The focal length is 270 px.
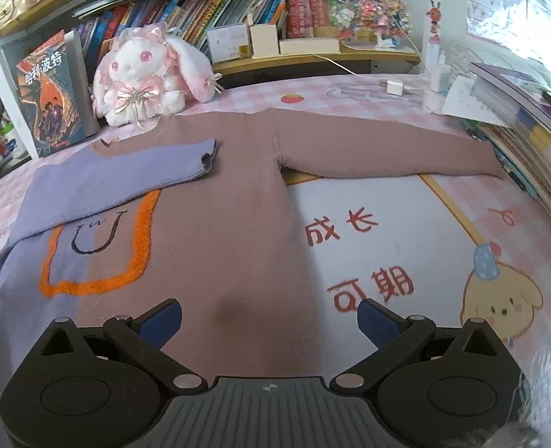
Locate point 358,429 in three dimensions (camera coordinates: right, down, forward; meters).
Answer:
(0.016, 0.038, 0.040)

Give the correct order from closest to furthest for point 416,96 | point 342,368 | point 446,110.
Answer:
point 342,368, point 446,110, point 416,96

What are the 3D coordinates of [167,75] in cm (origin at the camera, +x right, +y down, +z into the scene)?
(-17.1, -24.1, 37.2)

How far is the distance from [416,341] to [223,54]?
0.575 m

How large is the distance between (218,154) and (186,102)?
20.7 centimetres

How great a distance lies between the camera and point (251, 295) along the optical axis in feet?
0.585

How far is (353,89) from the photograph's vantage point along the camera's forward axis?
42.8cm

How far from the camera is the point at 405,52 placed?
50.0cm

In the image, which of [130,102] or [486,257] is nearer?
[486,257]

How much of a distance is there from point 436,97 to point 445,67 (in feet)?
0.185

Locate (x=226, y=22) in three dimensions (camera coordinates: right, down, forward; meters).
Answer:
(-0.097, -0.414, 0.447)

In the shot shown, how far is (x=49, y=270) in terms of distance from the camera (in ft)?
0.656

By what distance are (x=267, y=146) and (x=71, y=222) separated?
0.773 feet

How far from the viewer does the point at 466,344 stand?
63mm

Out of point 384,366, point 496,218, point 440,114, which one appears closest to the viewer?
point 384,366

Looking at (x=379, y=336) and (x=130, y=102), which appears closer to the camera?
(x=379, y=336)

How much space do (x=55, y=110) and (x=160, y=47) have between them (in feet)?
0.797

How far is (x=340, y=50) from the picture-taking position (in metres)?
0.489

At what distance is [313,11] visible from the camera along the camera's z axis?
451mm

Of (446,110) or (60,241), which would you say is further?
(446,110)

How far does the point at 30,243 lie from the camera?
0.229 meters

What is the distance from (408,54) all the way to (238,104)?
1.420 ft

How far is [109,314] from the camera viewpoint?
6.70 inches
